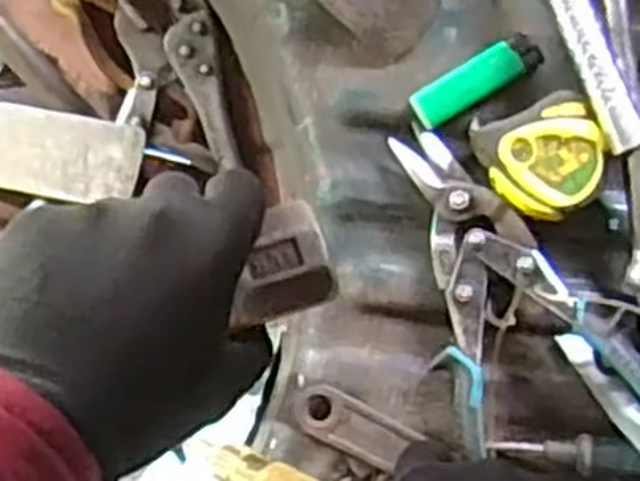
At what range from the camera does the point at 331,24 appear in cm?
61.5

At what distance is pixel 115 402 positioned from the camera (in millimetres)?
371

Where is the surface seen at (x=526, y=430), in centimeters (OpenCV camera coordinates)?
(12.2, 11.2, 60.3)

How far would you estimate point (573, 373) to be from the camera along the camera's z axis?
59.9cm

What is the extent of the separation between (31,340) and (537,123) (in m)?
0.32

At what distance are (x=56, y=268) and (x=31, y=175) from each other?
36.0 centimetres

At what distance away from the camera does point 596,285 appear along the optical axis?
606mm

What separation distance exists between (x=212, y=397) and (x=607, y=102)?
0.950 ft

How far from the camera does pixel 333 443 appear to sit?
597 mm

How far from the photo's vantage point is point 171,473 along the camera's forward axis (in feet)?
2.37

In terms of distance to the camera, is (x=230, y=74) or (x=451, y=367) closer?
(x=451, y=367)

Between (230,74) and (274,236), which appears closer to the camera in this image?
(274,236)

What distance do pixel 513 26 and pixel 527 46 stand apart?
0.02 metres

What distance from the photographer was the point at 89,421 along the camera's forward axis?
0.37m

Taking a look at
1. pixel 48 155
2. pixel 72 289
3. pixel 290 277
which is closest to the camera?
pixel 72 289

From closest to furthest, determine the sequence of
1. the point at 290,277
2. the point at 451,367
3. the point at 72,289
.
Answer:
1. the point at 72,289
2. the point at 290,277
3. the point at 451,367

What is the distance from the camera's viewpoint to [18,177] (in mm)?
713

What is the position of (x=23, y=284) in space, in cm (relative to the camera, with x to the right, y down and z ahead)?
(-10.6, 1.5, 36.9)

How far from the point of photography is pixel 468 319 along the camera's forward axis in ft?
1.92

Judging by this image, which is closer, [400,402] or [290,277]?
[290,277]

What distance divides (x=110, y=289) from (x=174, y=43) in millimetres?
391

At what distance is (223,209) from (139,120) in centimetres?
34.6

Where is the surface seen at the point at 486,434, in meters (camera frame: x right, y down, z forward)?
(0.095, 0.110, 0.584)
